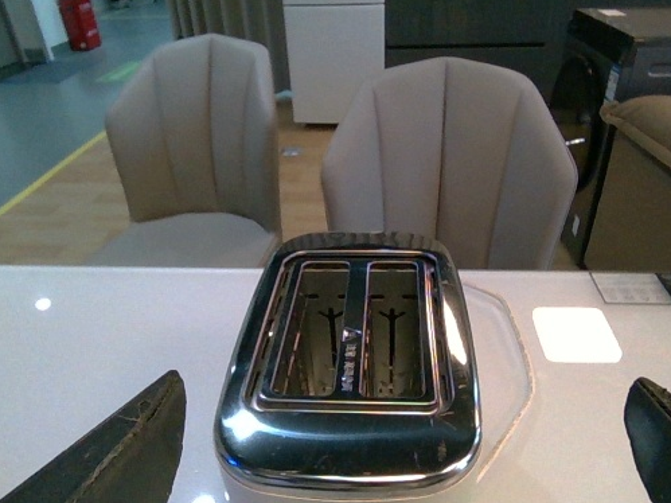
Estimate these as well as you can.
Query: Find the depth of point [7, 353]. A rough figure will do.
Result: 66 centimetres.
Query: camera to point [245, 437] distance pls
A rough figure will do.
Result: 29 centimetres.
Query: Is point [545, 443] more in the foreground than point [507, 97]? (Y/N)
Result: Y.
Query: What's the camera's distance to point [369, 205]? A rough figure will do.
Result: 113 centimetres.
Query: Estimate the distance that separates point [7, 353] and point [369, 205]. A rough figure will do.
Result: 70 centimetres.
